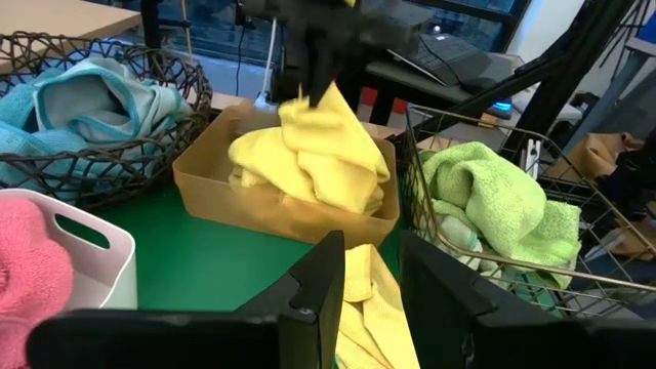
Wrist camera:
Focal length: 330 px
### How long is the pale green towel at (x=482, y=189) from one end to the other in inches? Digits only.
8

